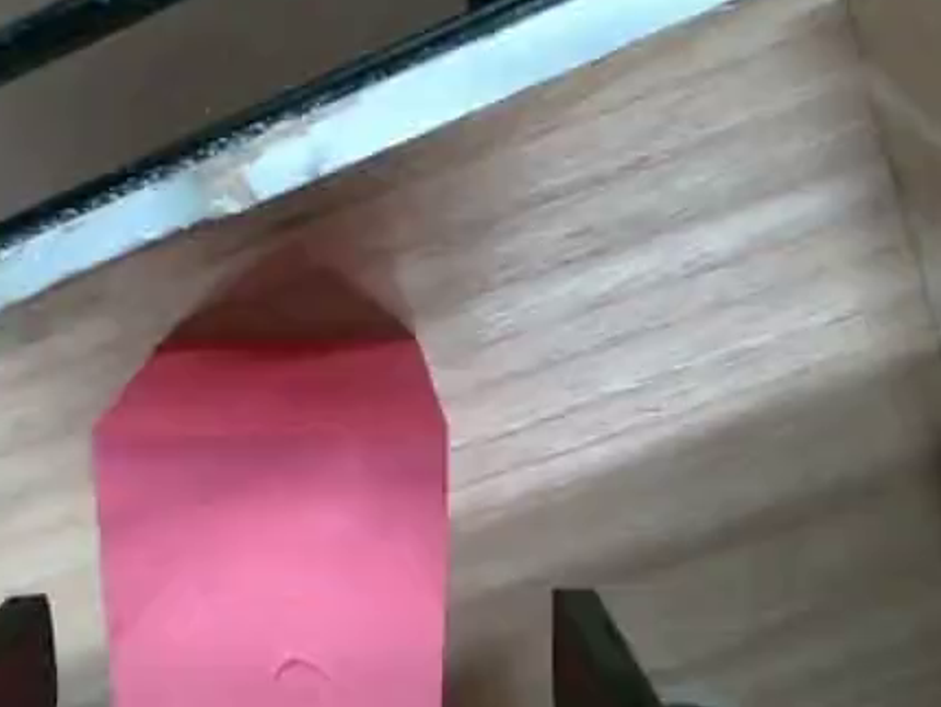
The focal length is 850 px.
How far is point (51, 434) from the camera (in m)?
0.202
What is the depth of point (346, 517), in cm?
13.9
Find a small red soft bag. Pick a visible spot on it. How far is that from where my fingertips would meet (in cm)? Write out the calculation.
Where the fingertips would meet: pixel (311, 596), depth ≈ 15.6 cm
Small red soft bag: pixel (276, 539), depth ≈ 14.0 cm
Forward = object depth - fingertip depth = 14.0 - 15.6 = -1.6 cm
Right of the fingertips ≈ -0.5 cm
Down from the fingertips ≈ -1.5 cm
Straight-line distance = √(forward² + right² + down²) = √((-1.6)² + (-0.5)² + (-1.5)²) = 2.2 cm
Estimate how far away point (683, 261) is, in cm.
19.3
